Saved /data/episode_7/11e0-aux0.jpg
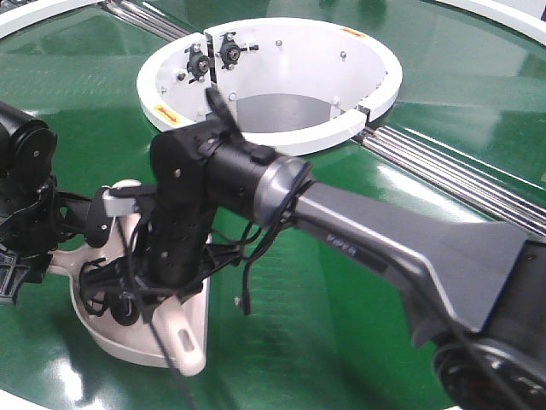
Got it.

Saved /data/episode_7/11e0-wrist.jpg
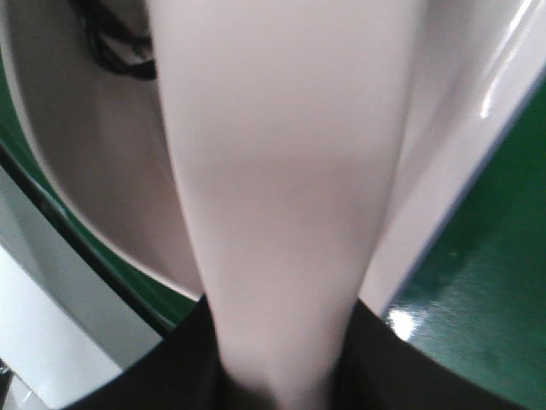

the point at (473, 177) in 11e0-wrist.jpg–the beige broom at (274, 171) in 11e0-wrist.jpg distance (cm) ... 14.0
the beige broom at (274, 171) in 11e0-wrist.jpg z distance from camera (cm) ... 7.5
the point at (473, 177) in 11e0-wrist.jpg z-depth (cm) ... 18.5
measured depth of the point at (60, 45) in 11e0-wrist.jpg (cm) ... 13.0
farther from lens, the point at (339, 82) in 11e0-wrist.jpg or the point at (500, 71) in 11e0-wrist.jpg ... point at (500, 71) in 11e0-wrist.jpg
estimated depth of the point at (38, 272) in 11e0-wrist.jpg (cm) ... 22.3
